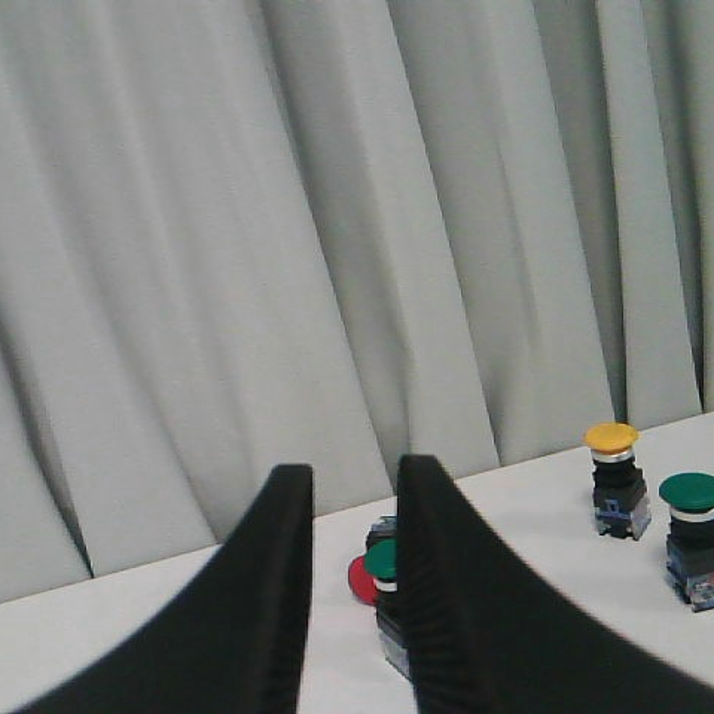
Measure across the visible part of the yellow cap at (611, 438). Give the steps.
Real span ~ 3.6 cm
Edge pixels: (585, 438), (637, 438)
Span in pixels = 637 - 585 = 52 px
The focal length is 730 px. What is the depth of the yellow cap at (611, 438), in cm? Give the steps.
Distance from the camera = focal length * real span / span in pixels = 730 * 3.6 / 52 = 50.5 cm
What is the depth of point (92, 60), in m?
0.57
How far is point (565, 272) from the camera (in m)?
0.65
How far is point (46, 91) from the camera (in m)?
0.56
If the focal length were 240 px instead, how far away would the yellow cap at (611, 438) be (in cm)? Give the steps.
Distance from the camera = focal length * real span / span in pixels = 240 * 3.6 / 52 = 16.6 cm
